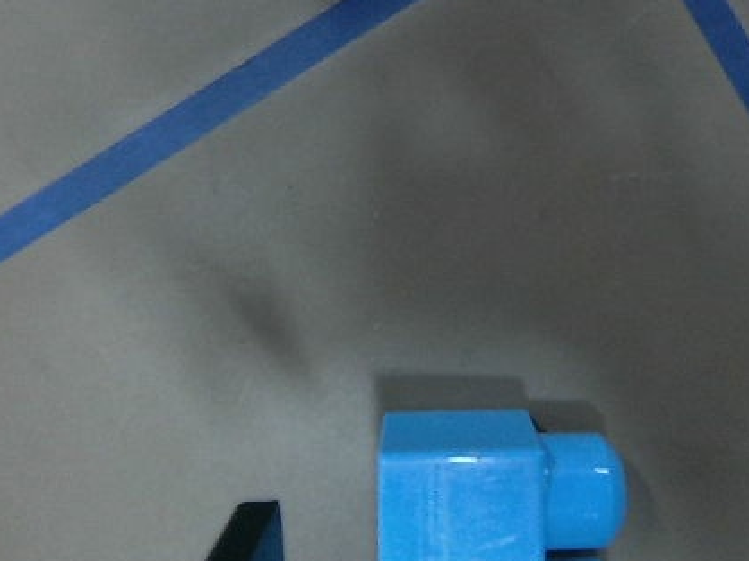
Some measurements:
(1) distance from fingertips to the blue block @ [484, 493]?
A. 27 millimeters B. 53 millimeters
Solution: A.
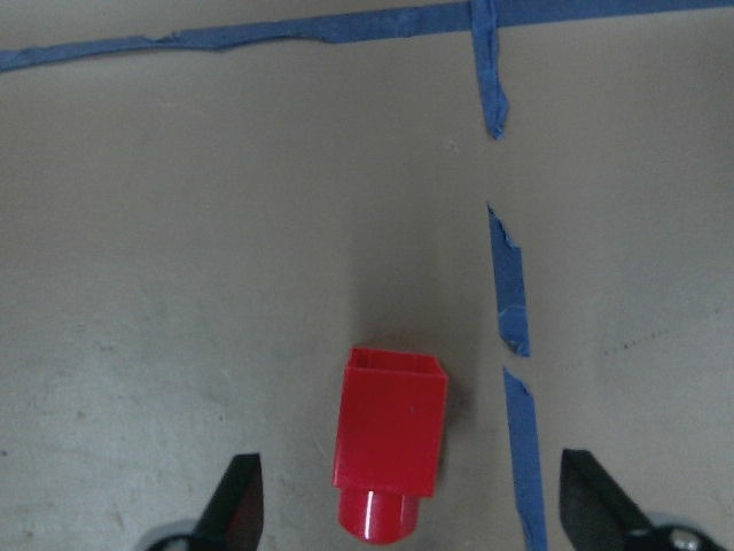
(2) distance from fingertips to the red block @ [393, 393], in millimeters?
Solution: 23 millimeters
